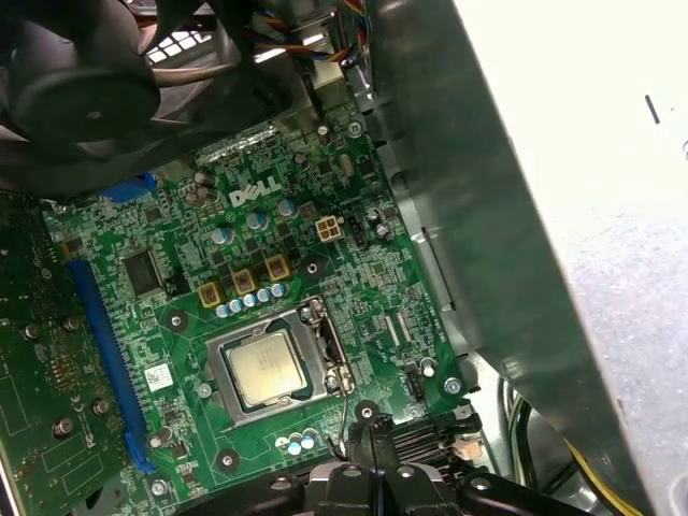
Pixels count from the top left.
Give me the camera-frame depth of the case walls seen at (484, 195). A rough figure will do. About 9 cm from the camera.
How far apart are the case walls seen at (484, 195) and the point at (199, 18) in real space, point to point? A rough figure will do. About 11 cm, straight-line.
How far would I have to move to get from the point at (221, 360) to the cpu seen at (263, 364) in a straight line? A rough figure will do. My estimate is 2 cm.
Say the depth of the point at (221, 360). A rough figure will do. Maybe 21 cm.
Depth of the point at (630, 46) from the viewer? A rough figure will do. Roughly 6 cm from the viewpoint.
